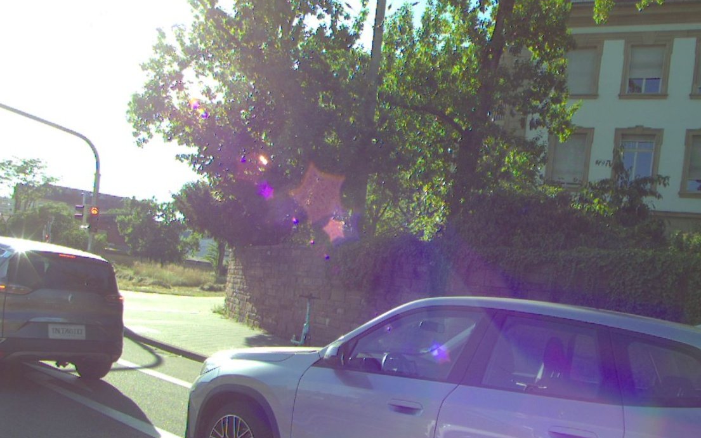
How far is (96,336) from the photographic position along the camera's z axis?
7454mm

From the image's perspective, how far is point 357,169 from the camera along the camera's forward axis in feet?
50.6

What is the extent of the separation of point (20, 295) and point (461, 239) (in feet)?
25.1

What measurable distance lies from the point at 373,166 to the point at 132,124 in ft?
19.8

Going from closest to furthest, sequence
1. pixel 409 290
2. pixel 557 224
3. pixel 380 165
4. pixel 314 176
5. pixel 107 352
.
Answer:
pixel 107 352 < pixel 557 224 < pixel 409 290 < pixel 380 165 < pixel 314 176

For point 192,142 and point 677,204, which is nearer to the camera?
point 192,142

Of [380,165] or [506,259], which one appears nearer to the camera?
[506,259]

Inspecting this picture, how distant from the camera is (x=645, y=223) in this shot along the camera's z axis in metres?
13.3

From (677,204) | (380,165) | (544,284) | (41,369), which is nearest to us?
(41,369)

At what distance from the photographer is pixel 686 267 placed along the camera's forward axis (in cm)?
908

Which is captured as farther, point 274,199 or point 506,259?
point 274,199

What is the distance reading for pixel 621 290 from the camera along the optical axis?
31.3 feet

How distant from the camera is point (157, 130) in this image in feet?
53.0

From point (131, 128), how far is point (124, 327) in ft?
28.8

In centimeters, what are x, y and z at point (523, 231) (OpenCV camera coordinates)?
(316, 23, 1149)

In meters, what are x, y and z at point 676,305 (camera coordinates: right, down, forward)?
(4.79, 1.22, 9.06)

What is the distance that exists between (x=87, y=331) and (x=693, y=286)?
8296 millimetres

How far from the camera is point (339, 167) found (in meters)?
16.5

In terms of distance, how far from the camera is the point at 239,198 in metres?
20.2

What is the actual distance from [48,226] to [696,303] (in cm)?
7429

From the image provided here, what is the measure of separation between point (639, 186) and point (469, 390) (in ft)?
33.9

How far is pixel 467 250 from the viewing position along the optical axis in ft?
38.4

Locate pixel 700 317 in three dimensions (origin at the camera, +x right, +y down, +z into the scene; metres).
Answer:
(5.02, 1.35, 8.83)
